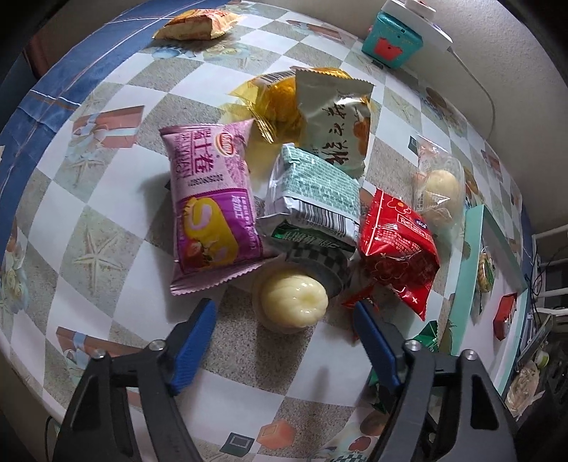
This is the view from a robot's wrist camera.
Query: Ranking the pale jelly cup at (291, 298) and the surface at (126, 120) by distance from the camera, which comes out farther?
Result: the surface at (126, 120)
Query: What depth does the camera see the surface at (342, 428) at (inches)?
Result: ~5.2in
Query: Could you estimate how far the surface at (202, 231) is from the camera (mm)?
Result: ~104mm
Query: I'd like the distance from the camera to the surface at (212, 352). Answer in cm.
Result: ~12.4cm
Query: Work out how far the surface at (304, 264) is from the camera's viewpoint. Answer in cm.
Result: ~14.8cm
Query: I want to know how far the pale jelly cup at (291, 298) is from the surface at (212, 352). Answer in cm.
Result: ~6.7cm
